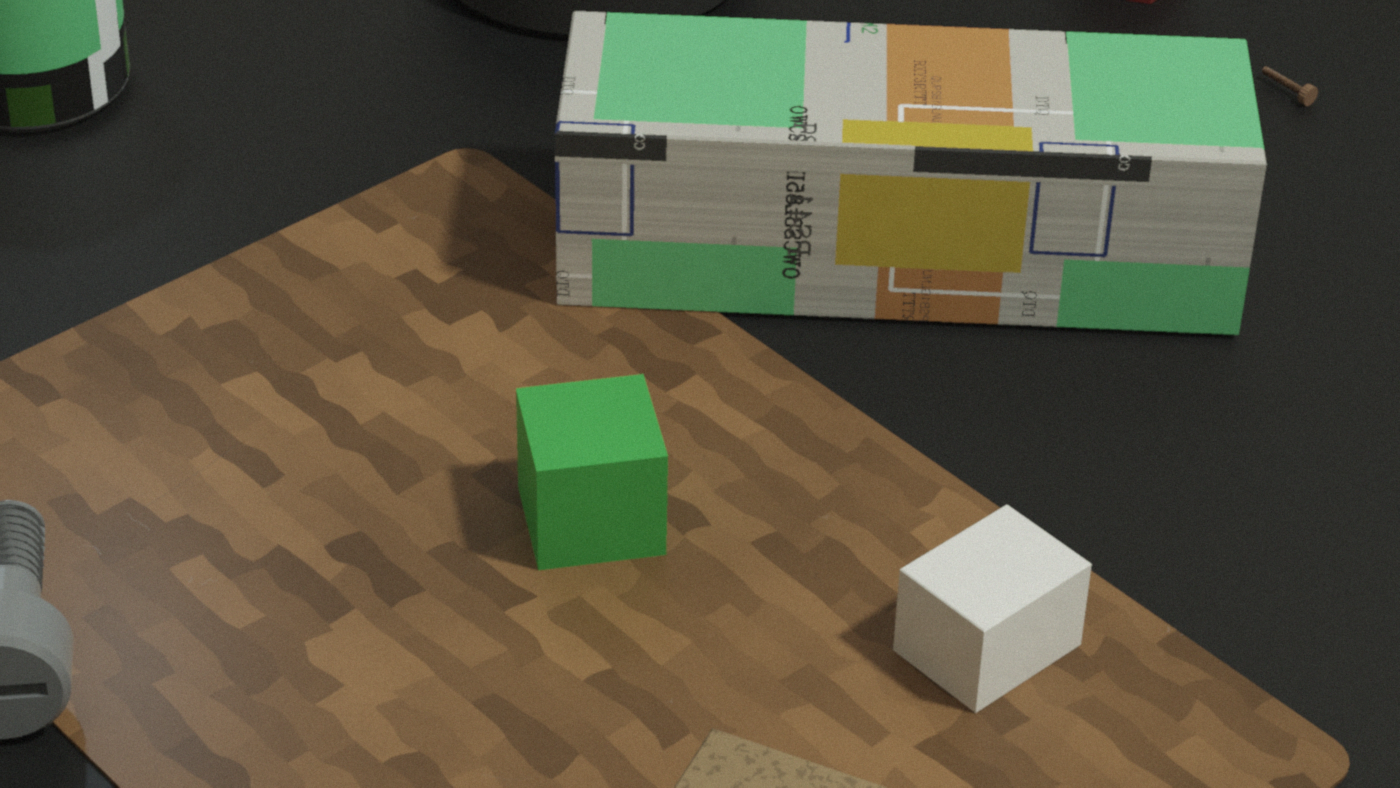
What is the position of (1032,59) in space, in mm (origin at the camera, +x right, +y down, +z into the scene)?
(104, -105, 972)

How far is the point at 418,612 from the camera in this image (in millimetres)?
867

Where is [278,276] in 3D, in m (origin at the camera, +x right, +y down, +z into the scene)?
(-0.134, -0.037, 0.986)

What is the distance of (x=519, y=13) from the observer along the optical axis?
109.5cm

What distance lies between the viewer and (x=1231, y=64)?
0.97 metres

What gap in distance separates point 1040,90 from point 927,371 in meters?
0.09

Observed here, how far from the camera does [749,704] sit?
33.13 inches

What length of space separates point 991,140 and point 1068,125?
0.03 m

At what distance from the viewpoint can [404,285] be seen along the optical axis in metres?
0.98

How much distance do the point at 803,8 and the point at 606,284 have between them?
0.19m

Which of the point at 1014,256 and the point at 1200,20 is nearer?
the point at 1014,256

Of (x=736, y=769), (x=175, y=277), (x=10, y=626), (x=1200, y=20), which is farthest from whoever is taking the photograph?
(x=1200, y=20)

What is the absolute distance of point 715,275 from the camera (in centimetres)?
96.7

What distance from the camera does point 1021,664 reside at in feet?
2.77

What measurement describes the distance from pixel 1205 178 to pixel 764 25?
15.0 centimetres

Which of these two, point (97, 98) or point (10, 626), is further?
point (97, 98)

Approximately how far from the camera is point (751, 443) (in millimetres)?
927
